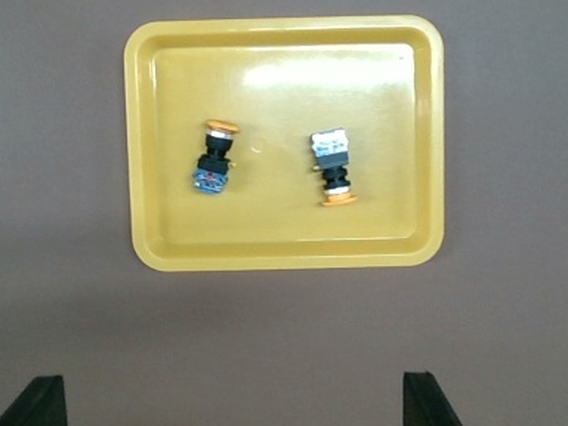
(1) Do you know how wide the yellow tray is?
Solution: about 13.1 inches
(2) camera to the yellow tray distance pls
Solution: about 24.5 inches
